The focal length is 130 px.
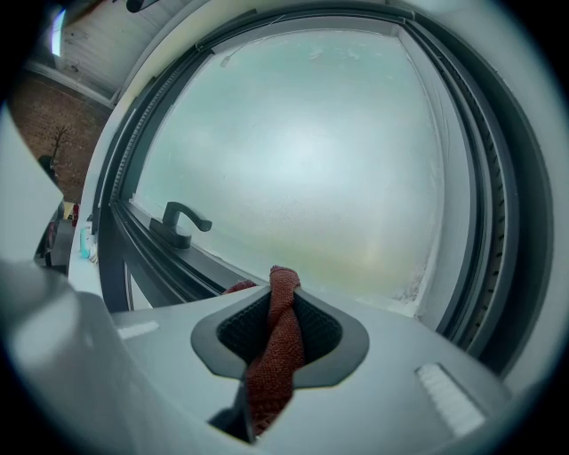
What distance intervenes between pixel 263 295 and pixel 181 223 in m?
0.224

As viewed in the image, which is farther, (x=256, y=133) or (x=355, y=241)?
(x=256, y=133)

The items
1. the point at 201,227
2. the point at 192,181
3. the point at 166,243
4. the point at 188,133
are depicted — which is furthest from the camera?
the point at 188,133

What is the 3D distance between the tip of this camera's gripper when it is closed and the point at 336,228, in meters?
0.090

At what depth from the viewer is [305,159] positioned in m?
0.164

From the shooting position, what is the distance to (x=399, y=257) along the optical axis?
0.124 m

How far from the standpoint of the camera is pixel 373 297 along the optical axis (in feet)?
0.416

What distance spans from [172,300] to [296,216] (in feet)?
0.536

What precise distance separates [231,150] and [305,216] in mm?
164

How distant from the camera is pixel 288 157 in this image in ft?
0.558

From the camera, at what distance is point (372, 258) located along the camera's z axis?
0.436 feet

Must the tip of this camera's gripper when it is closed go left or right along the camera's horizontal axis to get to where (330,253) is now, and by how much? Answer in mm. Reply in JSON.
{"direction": "right", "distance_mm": 59}

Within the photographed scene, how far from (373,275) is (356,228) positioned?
5.8 cm

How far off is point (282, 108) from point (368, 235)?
0.748 ft

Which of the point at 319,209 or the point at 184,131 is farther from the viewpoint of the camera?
the point at 184,131

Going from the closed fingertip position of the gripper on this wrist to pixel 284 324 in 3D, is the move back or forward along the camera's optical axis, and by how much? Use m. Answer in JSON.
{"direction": "back", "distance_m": 0.024}

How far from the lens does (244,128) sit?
0.198 meters

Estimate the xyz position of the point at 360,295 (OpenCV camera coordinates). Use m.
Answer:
(0.087, 0.083, 0.132)

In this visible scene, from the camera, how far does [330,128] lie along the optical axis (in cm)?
15.8

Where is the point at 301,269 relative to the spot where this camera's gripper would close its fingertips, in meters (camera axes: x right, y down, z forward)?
(0.027, 0.002, 0.046)

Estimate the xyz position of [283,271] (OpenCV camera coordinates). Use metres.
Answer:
(-0.001, 0.041, 0.110)

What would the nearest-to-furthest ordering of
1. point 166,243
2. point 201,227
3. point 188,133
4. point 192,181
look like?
point 201,227, point 166,243, point 192,181, point 188,133

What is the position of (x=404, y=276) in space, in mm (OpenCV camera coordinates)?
(140, 63, 119)

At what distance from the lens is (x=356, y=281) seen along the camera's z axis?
0.443 ft

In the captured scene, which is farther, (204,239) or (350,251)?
(204,239)

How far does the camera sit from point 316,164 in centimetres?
15.9

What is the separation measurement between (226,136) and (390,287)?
335mm
